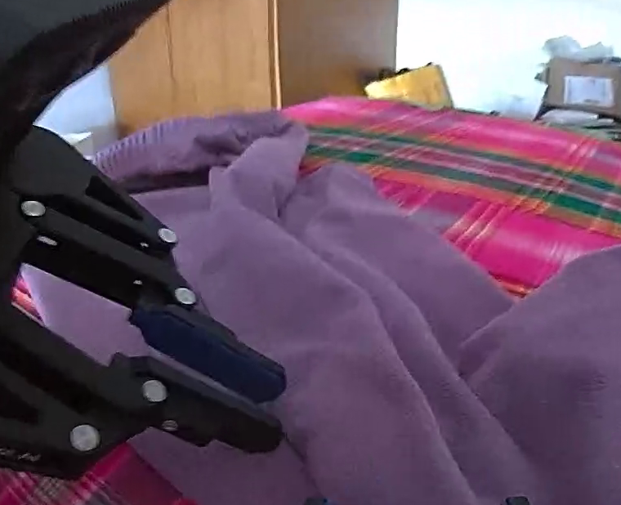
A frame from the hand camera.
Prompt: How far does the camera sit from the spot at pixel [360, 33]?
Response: Approx. 141.6 cm

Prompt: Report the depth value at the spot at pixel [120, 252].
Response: Approx. 16.6 cm

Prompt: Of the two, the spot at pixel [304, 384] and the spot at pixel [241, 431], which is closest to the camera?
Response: The spot at pixel [241, 431]

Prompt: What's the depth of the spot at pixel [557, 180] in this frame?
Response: Approx. 42.0 cm

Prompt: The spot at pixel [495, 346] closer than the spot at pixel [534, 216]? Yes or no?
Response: Yes

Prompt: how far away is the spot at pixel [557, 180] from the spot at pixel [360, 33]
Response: Approx. 116.2 cm

